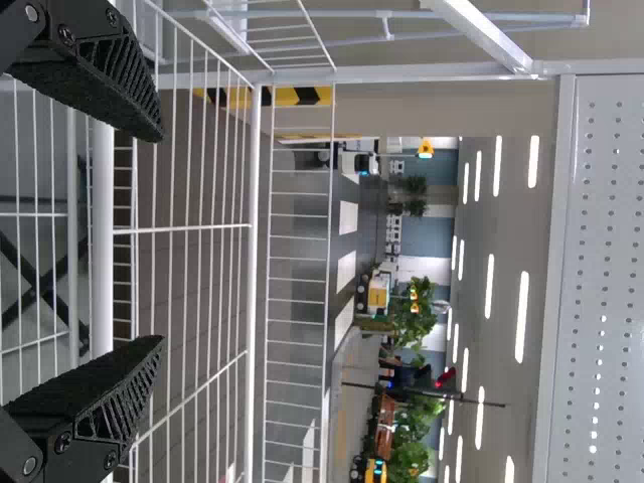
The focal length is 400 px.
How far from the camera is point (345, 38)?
4.763 ft

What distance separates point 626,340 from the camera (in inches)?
16.36

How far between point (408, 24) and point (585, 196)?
47.10 inches

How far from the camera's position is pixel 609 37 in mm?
1265

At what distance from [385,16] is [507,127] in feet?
3.257

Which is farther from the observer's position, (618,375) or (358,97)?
(358,97)

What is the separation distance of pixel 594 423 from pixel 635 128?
0.317 metres

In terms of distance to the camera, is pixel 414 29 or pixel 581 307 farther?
pixel 414 29

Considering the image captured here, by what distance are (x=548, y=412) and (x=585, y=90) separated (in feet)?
1.150

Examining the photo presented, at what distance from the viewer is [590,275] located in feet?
1.373

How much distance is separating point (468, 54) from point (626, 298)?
1199mm

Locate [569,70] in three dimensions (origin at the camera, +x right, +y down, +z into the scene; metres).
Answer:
(0.261, -0.176, 0.412)

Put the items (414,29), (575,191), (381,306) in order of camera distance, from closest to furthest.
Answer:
(575,191)
(414,29)
(381,306)

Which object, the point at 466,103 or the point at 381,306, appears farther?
the point at 381,306

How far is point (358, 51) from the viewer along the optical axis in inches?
57.31

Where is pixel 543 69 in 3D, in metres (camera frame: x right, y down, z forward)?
(0.236, -0.178, 0.416)

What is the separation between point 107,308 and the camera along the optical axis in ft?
0.843

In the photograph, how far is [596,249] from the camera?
416 millimetres

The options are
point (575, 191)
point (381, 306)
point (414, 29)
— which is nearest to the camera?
point (575, 191)

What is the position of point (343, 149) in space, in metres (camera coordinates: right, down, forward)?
(0.248, -0.979, 4.389)

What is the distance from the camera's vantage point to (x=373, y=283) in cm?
834.4

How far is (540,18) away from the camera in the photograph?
110.5 centimetres

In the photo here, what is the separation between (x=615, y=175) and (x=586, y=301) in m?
0.136
